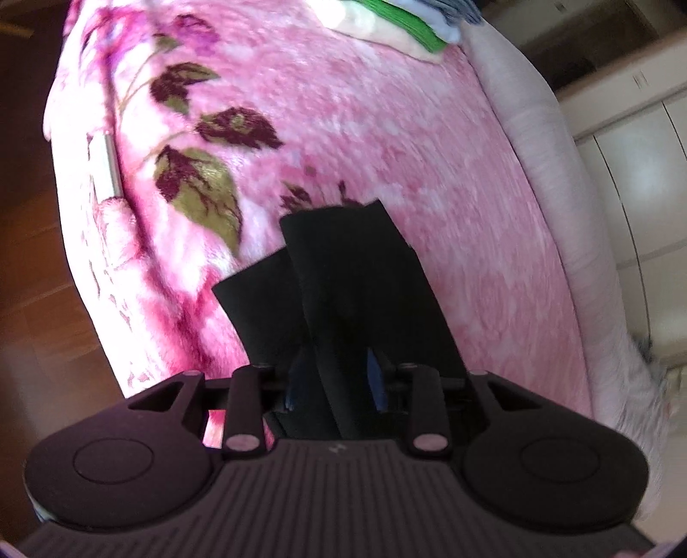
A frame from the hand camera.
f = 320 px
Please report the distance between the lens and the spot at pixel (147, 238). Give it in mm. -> 160 mm.
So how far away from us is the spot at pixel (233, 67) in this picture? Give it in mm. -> 213 mm.
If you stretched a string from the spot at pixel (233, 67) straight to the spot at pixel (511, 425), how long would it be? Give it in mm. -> 285 mm.
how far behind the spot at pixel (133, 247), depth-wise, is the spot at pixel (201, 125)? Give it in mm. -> 33 mm.
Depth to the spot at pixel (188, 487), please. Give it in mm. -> 43 mm.
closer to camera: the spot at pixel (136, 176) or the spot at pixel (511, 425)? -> The spot at pixel (511, 425).
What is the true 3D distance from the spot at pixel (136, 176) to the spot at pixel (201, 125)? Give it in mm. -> 57 mm.
